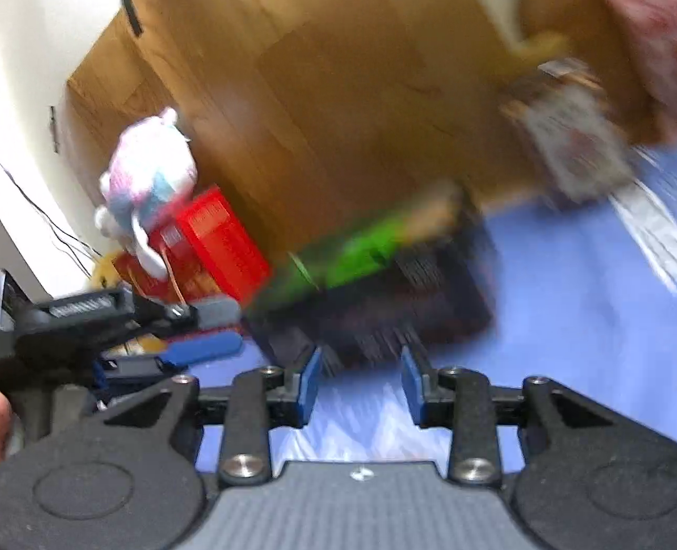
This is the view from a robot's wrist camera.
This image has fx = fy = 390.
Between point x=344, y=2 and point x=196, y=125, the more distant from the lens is point x=196, y=125.
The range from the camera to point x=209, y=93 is 433 millimetres.
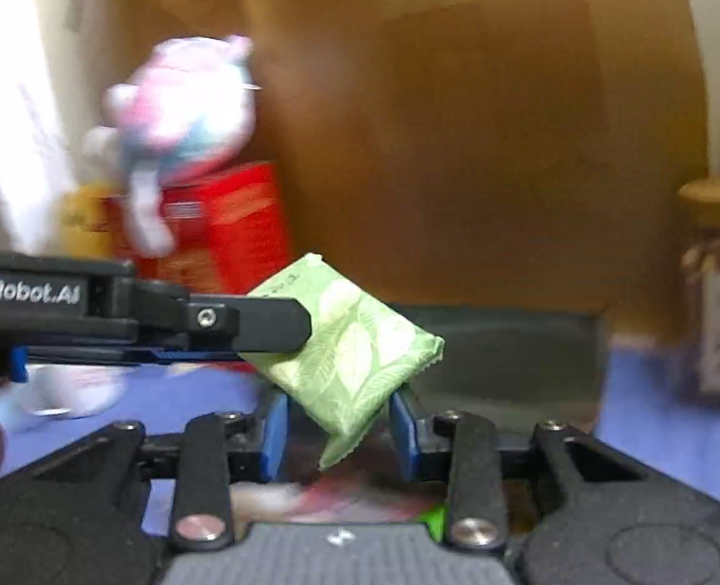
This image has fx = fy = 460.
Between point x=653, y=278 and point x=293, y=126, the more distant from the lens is point x=293, y=126.
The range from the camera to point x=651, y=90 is 258 millimetres.
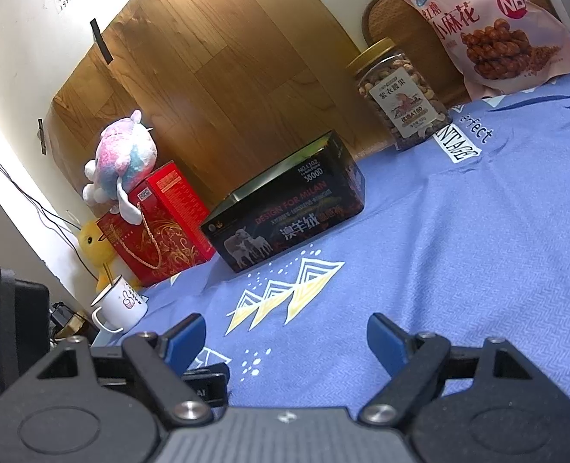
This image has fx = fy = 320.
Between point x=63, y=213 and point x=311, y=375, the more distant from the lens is point x=63, y=213.
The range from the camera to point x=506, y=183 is 214 millimetres.
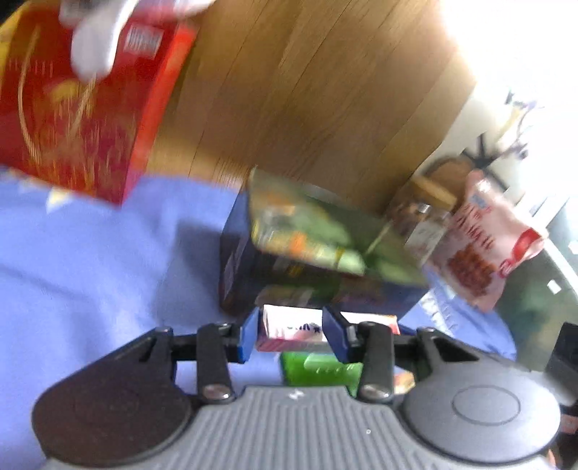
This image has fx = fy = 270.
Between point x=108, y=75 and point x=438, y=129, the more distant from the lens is point x=438, y=129.
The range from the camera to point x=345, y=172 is 415 millimetres.
